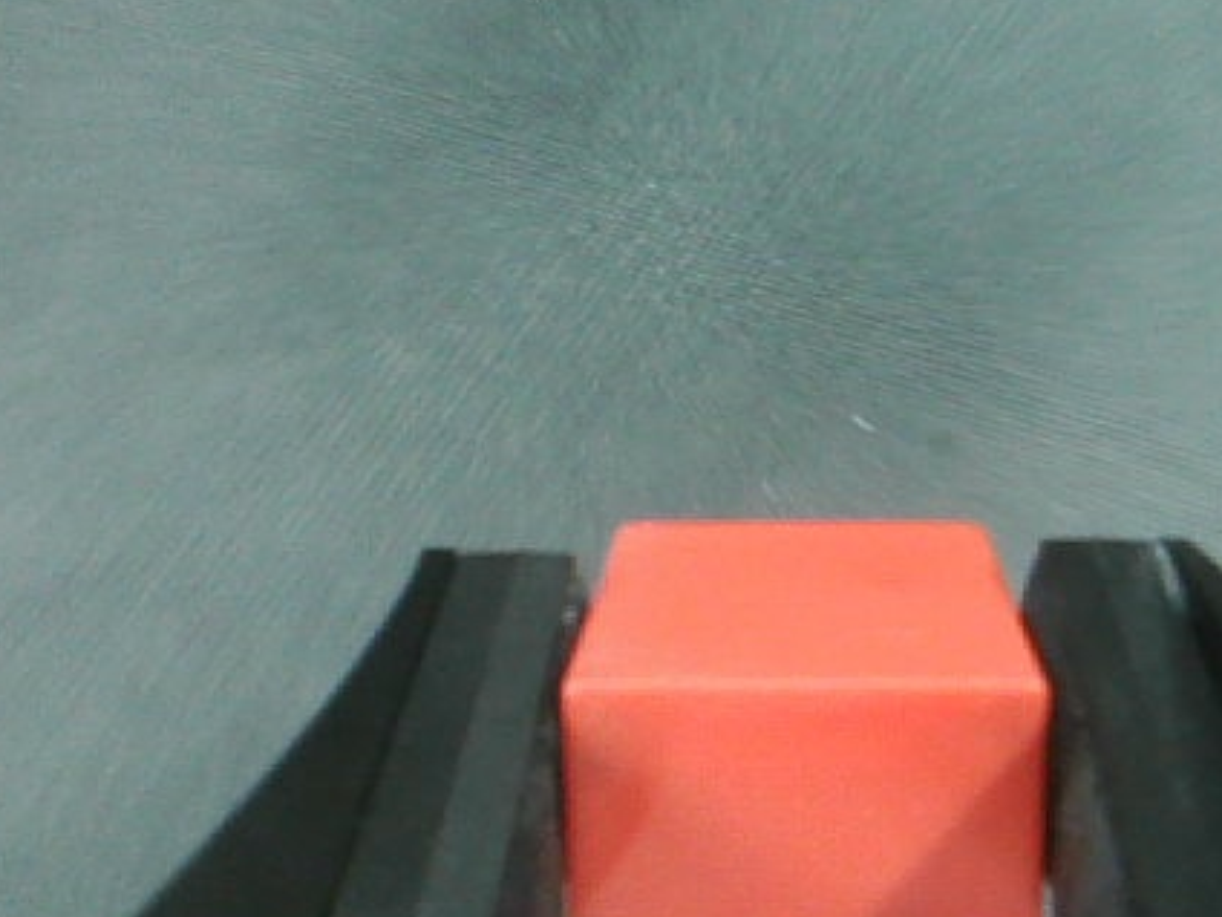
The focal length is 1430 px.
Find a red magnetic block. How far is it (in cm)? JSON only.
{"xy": [811, 705], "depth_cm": 9.7}
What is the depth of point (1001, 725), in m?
0.098
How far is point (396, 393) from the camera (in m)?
0.245
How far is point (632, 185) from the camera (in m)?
0.254
